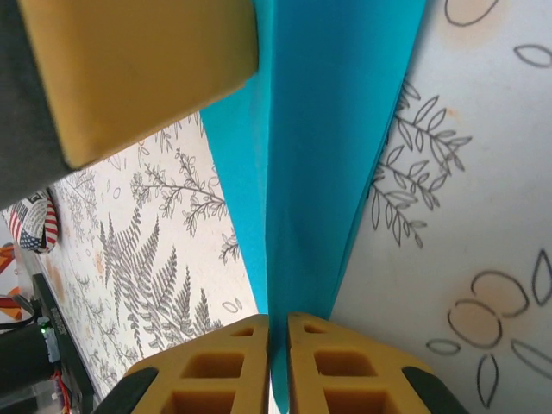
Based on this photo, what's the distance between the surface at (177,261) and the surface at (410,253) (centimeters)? I'd say 10.8 cm.
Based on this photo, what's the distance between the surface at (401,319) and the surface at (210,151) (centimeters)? I'd say 8.2 cm.
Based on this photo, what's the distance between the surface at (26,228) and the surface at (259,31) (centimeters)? I'd say 31.4 cm.
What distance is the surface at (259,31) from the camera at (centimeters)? It's roughly 7.4 cm from the lens.
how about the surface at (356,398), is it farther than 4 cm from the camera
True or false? true
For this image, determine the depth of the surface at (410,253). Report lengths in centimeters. That's 7.3 cm.
